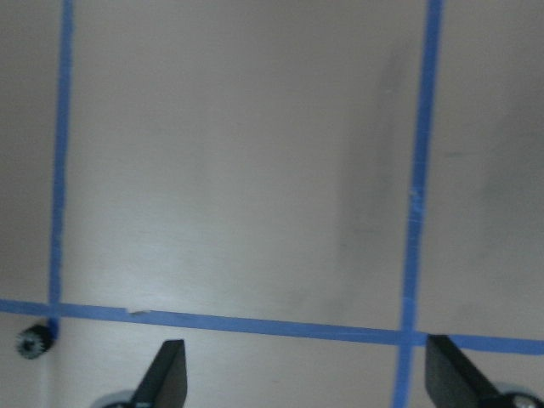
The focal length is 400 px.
fingertip distance (the gear at [35, 340]) ... 22 centimeters.
